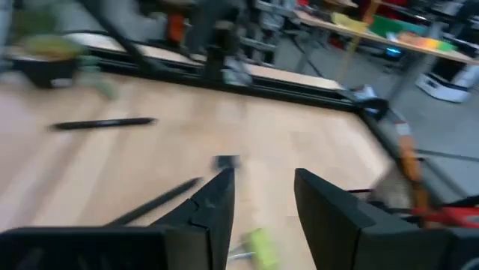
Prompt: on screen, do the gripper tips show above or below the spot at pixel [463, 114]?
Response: below

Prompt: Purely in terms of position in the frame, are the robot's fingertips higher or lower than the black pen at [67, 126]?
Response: lower

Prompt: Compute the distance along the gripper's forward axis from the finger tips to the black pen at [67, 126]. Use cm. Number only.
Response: 23.6

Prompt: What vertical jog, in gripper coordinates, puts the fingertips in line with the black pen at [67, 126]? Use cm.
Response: down: 5.4

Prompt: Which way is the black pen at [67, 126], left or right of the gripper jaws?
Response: left

